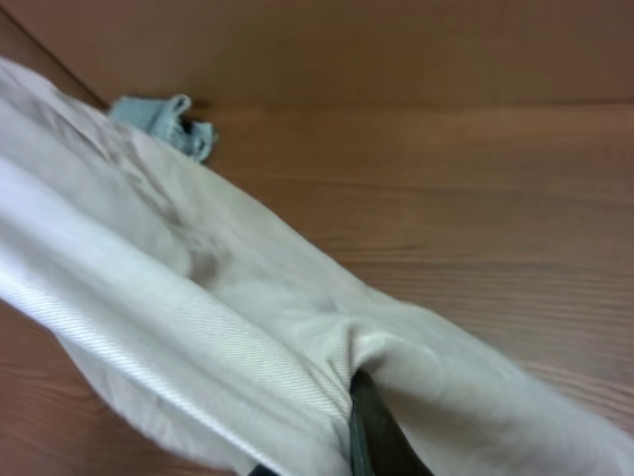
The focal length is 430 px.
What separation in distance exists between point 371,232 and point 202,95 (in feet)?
1.540

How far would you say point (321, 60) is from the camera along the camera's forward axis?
2.148 ft

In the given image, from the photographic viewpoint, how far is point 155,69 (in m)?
0.804

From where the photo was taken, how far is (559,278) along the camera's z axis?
46.0cm

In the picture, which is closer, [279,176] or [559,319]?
[559,319]

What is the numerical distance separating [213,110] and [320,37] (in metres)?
0.320

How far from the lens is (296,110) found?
0.770 meters

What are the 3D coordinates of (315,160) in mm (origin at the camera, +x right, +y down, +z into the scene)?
(-2, -124, 688)

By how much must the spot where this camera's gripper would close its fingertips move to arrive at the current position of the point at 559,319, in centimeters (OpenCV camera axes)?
(25.1, 5.2, 34.3)

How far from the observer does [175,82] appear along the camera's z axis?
82.2 centimetres

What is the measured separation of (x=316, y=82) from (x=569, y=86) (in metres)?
0.374

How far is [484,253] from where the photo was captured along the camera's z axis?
506mm

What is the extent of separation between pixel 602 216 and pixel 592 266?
2.72 inches

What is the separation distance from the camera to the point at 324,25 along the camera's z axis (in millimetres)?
595

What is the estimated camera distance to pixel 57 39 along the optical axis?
32.25 inches

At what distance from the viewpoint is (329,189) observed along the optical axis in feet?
2.116

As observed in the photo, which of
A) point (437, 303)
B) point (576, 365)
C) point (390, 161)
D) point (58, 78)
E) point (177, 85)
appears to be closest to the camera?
point (576, 365)

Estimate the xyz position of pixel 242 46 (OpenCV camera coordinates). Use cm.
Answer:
(-11.7, -30.2, 68.3)

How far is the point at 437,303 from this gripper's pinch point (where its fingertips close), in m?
0.424

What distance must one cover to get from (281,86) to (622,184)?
0.529 meters

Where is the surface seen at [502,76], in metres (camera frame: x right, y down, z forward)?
(0.257, -0.224, 0.575)

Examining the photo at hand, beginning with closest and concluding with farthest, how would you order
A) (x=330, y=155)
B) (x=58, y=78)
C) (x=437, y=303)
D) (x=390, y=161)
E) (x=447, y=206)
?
(x=437, y=303)
(x=447, y=206)
(x=390, y=161)
(x=330, y=155)
(x=58, y=78)

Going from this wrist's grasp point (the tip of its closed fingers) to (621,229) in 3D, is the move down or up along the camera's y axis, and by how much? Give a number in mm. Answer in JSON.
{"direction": "up", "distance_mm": 44}

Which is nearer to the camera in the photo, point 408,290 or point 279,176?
point 408,290

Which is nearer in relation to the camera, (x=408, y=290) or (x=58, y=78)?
(x=408, y=290)

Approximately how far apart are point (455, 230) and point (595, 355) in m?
0.206

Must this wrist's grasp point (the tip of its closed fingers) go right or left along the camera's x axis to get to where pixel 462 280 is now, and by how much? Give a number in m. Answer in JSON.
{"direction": "right", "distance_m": 0.167}
